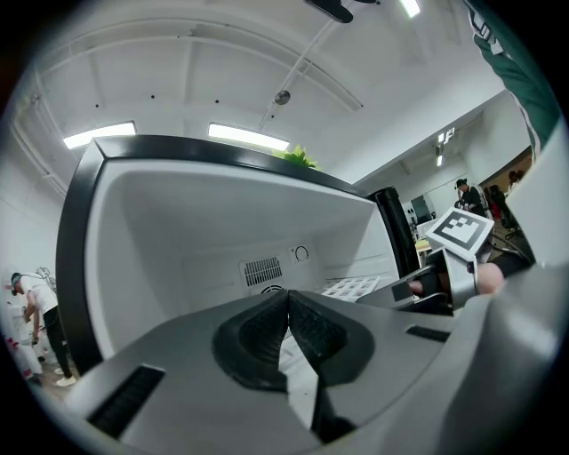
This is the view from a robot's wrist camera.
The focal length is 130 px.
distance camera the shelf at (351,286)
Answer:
24.6 centimetres.
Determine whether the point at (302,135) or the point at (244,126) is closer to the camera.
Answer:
Pretty sure it's the point at (244,126).
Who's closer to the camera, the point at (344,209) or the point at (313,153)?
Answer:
The point at (344,209), it seems.
